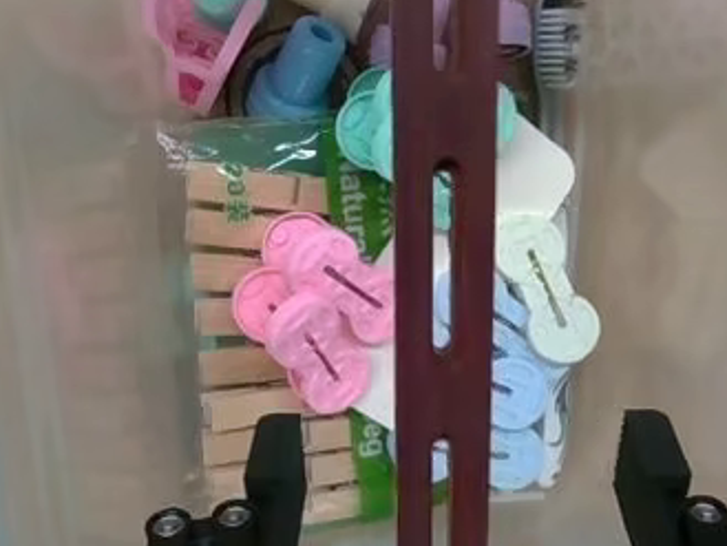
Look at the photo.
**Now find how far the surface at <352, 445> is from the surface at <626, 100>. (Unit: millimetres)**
about 157 millimetres

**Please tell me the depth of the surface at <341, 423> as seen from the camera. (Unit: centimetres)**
about 29.6 centimetres

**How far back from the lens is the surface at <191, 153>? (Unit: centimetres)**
about 28.2 centimetres

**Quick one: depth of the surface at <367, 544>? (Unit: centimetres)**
about 31.5 centimetres

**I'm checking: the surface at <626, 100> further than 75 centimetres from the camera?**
no

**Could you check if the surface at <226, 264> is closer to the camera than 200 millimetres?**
no

